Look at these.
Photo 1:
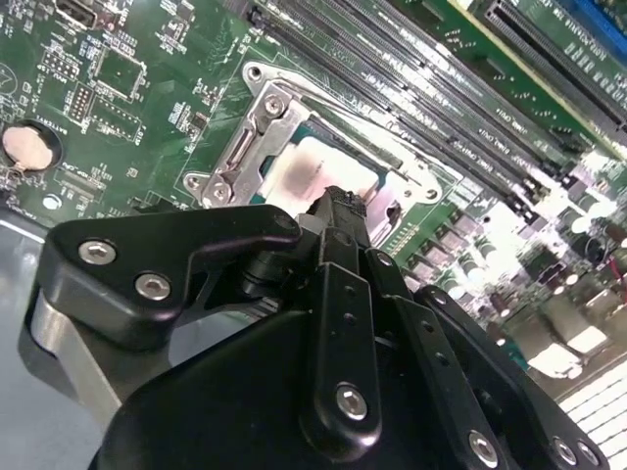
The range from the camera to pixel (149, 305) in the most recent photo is 6.5 cm.
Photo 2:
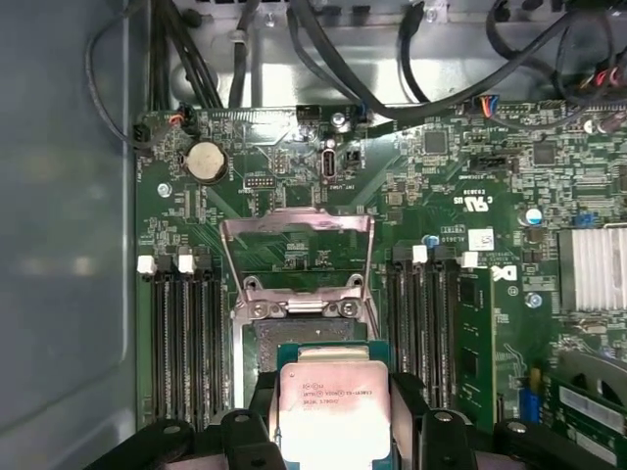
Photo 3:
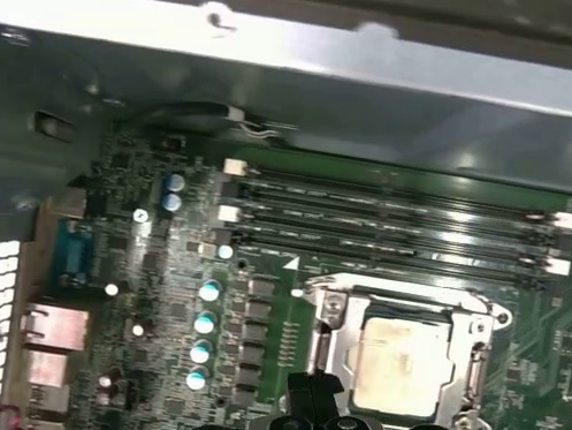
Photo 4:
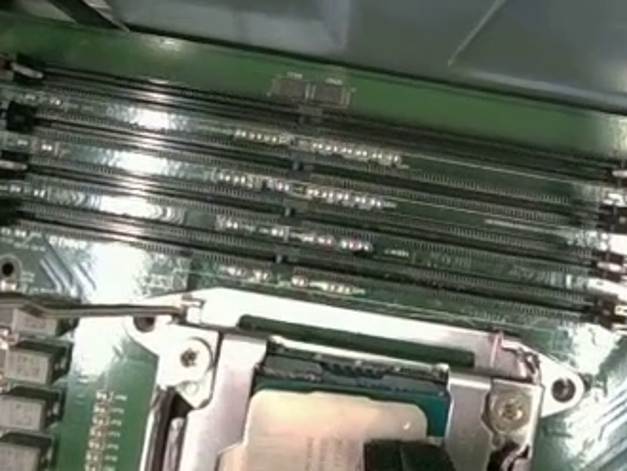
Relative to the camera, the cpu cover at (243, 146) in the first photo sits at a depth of 16.3 cm.
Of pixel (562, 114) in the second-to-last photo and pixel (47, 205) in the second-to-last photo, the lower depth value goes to pixel (562, 114) in the second-to-last photo.
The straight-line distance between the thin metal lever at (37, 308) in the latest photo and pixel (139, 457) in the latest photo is 4.0 cm.
